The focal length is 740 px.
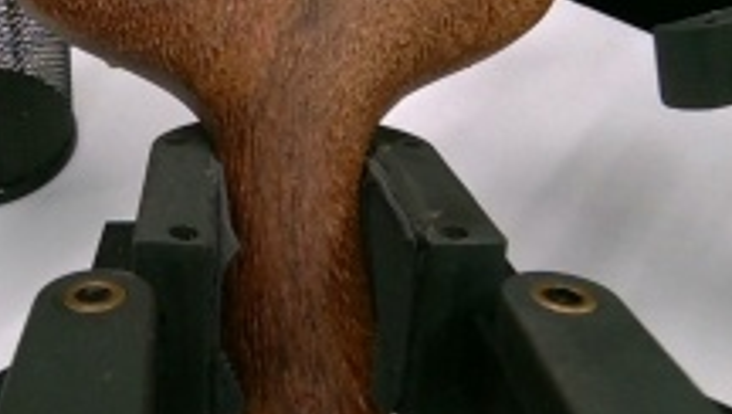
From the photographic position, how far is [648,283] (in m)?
0.316

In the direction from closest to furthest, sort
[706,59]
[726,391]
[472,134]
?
[706,59], [726,391], [472,134]

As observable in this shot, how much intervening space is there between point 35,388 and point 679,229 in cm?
32.9

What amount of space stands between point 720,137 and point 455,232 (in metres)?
0.361

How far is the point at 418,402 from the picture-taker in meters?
0.086

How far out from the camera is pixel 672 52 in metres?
0.198

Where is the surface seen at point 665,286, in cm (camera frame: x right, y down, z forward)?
(11.7, 3.1, 31.7)

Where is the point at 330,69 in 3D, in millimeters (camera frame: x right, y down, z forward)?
(-5, -18, 98)

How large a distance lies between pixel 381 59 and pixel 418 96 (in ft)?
0.904

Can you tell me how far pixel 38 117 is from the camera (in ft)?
0.826

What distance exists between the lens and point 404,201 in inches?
3.48

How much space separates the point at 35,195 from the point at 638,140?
0.285 metres

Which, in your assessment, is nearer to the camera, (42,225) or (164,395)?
(164,395)

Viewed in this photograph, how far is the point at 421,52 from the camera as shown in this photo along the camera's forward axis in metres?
0.104

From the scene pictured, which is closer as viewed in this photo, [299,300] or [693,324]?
[299,300]

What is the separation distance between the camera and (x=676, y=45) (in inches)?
7.76

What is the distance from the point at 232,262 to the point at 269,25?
32 millimetres

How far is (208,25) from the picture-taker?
0.096 metres

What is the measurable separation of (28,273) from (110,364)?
0.207m

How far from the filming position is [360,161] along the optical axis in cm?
9.9

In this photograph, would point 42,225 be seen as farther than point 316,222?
Yes

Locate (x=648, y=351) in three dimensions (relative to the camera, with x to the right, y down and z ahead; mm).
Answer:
(25, 13, 71)

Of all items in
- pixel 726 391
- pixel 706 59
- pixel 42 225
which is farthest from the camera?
pixel 726 391
